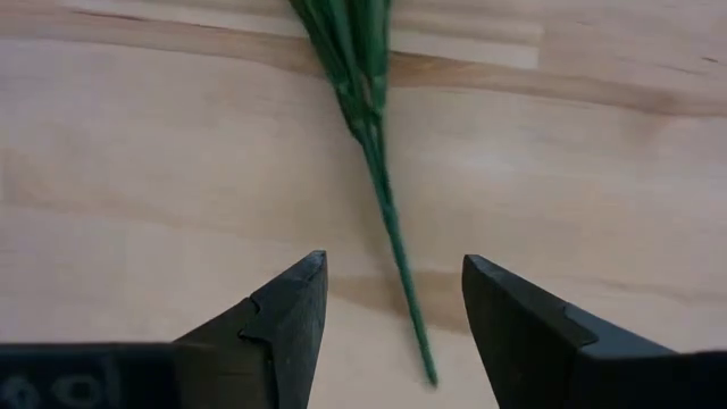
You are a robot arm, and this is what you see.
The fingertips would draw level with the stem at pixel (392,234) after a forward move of 54 millimetres.
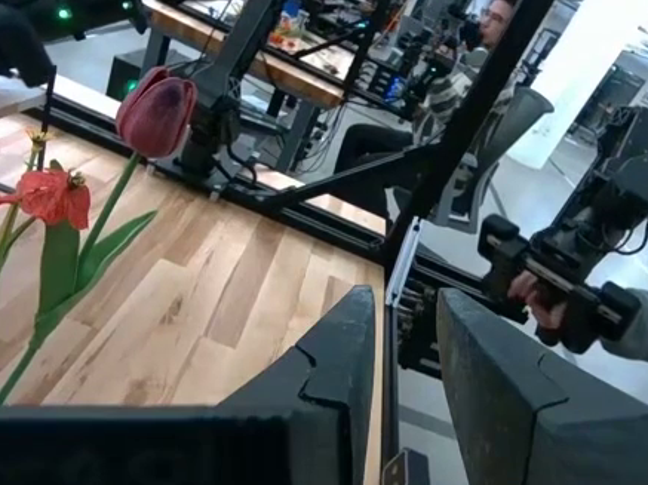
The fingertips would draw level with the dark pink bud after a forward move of 168 millimetres.
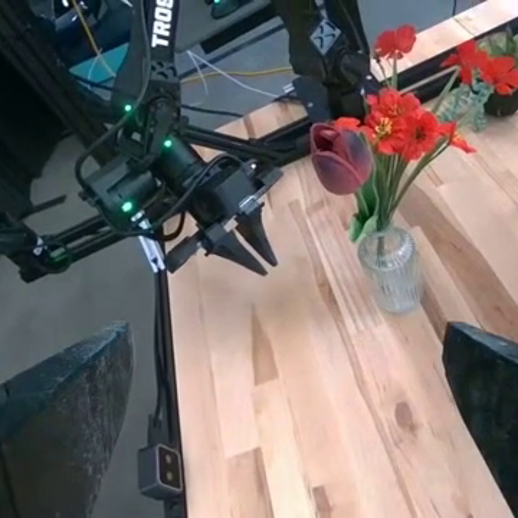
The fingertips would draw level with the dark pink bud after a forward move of 189 millimetres.
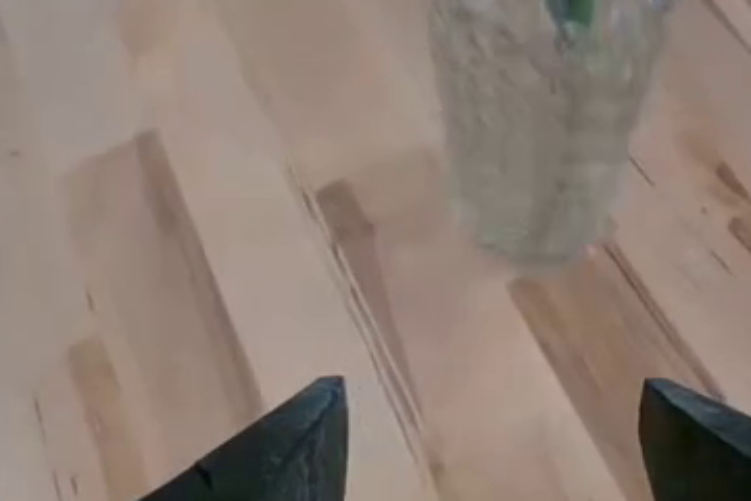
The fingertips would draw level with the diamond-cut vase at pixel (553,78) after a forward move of 42 millimetres.
